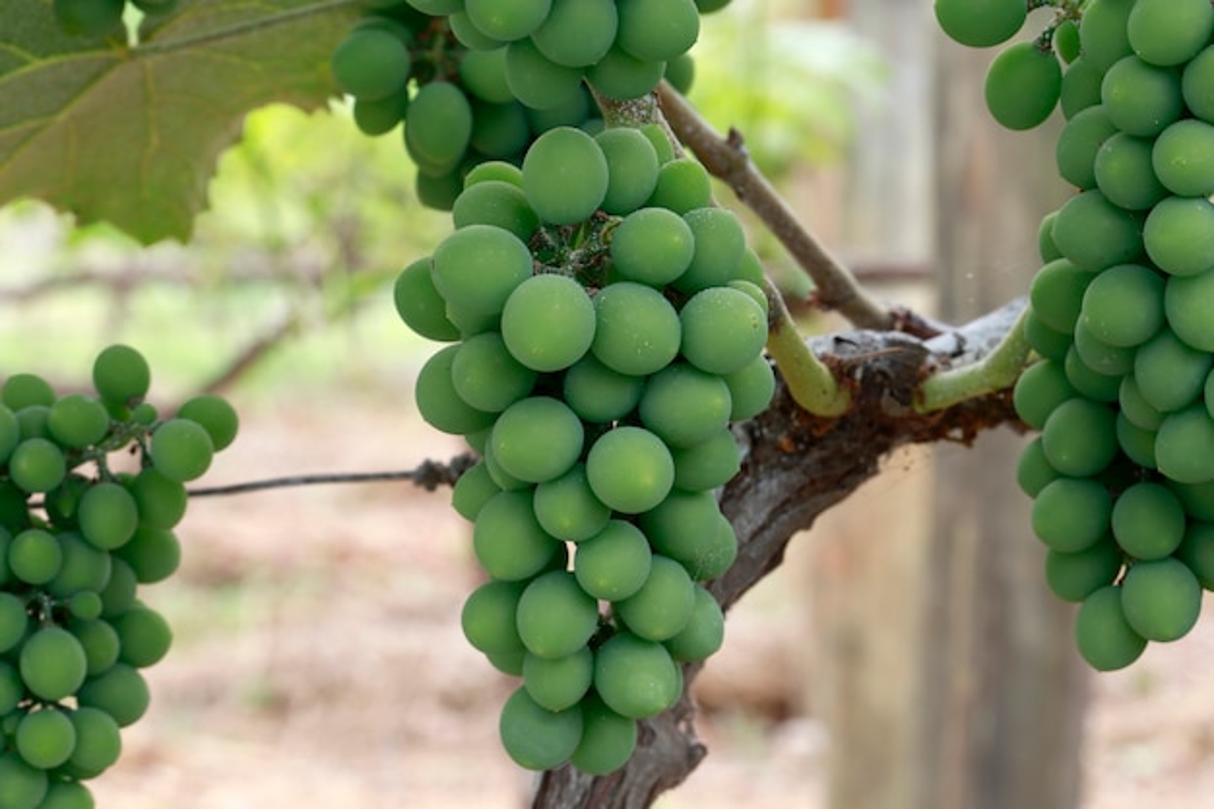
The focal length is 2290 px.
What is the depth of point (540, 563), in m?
0.417
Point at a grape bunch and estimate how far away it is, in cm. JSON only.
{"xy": [594, 423], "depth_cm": 42.0}
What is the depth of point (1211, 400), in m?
0.417
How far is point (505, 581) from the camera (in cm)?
42.5
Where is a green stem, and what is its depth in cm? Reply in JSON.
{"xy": [801, 363], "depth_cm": 49.7}
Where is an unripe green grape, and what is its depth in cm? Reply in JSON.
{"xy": [549, 323], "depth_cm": 39.5}
